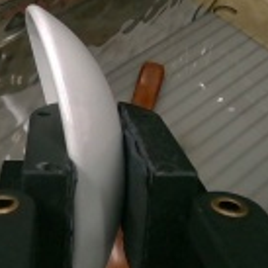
How far into the scene is point [183, 253], counting from the camera? (Unit: centimetres) Its depth is about 7.5cm.
Estimate the distance between the camera and point [235, 55]. (Unit: centimetres) Maybe 31.8cm.
Hey, which is nearer the camera, point [219, 6] or point [170, 110]? Point [170, 110] is the nearer one.
Distance of point [190, 22] from the lens? (Unit: centimetres) The depth is 33.4cm.
I'd like to know the distance between point [130, 63] and point [235, 55]. (Unit: centimetres) It's about 7.5cm.
How much distance separates the camera from point [130, 63]? (Unit: centimetres) It's 30.6cm away.
camera to point [216, 45] distance pls
(Unit: centimetres) It's about 32.2cm away.
